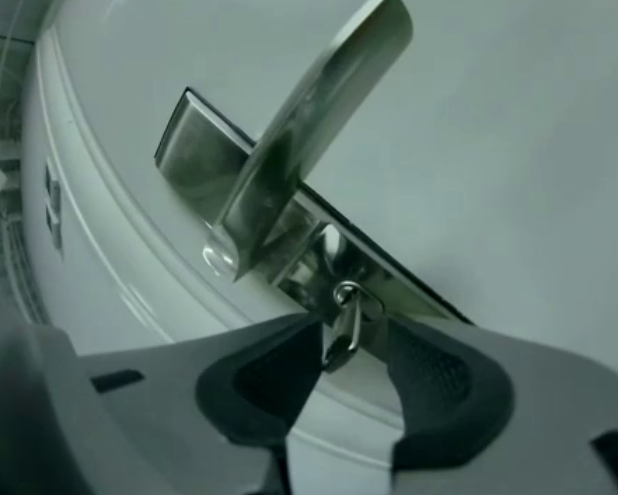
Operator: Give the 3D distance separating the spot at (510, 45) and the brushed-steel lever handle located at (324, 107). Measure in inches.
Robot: 5.5
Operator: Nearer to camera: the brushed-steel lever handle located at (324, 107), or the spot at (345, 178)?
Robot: brushed-steel lever handle located at (324, 107)
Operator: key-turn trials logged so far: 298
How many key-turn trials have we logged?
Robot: We've logged 298 key-turn trials so far.
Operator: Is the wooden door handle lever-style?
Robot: It's a lever, but metal, not wood.
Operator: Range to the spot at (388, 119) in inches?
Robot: 4.0
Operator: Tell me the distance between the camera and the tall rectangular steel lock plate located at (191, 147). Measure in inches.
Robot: 5.5
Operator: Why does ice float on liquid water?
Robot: Ice is less dense than liquid water because its molecules are spaced further apart.
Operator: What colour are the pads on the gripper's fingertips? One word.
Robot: Black
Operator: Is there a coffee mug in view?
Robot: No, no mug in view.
